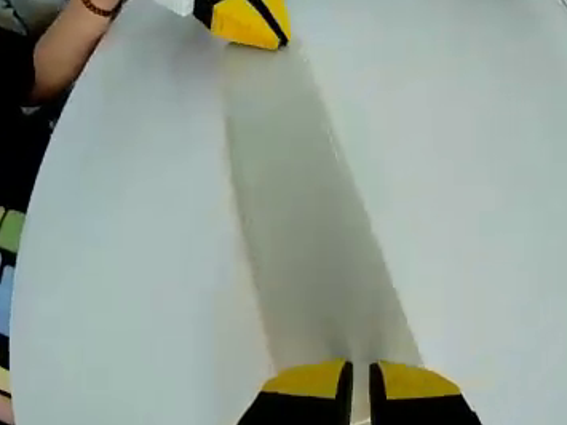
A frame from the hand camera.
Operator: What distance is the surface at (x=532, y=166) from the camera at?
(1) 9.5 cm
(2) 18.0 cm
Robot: (2) 18.0 cm
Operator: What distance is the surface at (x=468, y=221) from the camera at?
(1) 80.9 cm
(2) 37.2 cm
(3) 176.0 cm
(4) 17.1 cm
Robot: (4) 17.1 cm
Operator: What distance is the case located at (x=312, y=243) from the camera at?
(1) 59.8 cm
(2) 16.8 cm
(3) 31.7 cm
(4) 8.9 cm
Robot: (2) 16.8 cm
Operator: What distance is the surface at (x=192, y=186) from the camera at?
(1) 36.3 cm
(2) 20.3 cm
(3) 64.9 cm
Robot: (2) 20.3 cm
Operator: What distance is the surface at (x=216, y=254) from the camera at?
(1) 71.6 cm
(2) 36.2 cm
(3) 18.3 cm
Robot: (3) 18.3 cm
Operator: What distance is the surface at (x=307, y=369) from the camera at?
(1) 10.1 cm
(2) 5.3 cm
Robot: (1) 10.1 cm
